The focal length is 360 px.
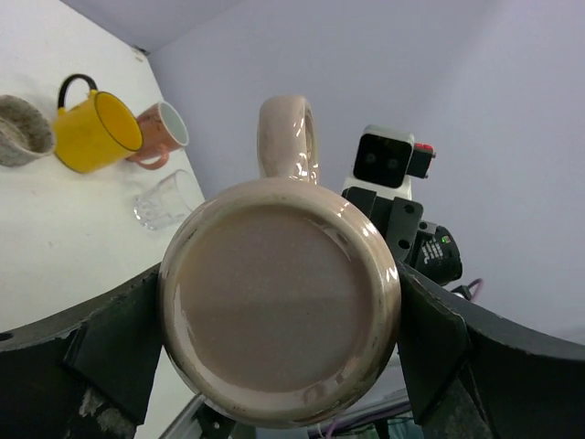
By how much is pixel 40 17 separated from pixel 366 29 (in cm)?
63.3

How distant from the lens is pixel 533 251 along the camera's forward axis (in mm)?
787

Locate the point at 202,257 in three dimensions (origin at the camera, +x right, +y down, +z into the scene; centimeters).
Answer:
(-3.1, 1.1, 11.4)

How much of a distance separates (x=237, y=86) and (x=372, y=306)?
2.868ft

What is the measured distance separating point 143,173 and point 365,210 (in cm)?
51.2

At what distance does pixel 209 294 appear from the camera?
115 millimetres

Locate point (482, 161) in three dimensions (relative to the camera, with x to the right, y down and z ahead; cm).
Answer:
(41.4, -13.7, 79.6)

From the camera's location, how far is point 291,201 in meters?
0.110

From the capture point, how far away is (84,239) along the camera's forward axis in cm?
45.3

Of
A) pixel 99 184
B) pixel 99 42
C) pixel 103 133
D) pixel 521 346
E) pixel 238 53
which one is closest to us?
pixel 521 346

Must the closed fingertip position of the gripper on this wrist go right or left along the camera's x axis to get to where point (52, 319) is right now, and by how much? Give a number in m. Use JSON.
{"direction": "left", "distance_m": 0.056}

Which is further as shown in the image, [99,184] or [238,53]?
[238,53]

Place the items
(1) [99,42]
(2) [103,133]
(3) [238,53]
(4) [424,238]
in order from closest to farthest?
(4) [424,238]
(2) [103,133]
(1) [99,42]
(3) [238,53]

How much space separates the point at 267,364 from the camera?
0.115m

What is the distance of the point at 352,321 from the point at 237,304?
0.122 ft

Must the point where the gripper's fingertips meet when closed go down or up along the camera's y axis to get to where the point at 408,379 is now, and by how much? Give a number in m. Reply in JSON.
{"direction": "down", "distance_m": 0.026}

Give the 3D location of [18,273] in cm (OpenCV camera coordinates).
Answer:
(-28.1, 5.1, 35.4)

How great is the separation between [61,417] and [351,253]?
8.4 centimetres

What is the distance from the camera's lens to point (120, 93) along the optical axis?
0.682m

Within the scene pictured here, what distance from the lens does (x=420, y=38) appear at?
2.626ft

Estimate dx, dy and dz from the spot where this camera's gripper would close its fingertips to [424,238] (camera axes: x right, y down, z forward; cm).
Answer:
(10.7, -1.2, 13.1)

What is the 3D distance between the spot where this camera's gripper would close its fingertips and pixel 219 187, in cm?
79.2

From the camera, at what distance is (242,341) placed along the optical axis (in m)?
0.115

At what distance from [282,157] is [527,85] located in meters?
0.846

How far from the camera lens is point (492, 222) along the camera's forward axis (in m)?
0.801

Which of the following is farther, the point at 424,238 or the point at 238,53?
the point at 238,53

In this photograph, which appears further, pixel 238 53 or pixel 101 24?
pixel 238 53
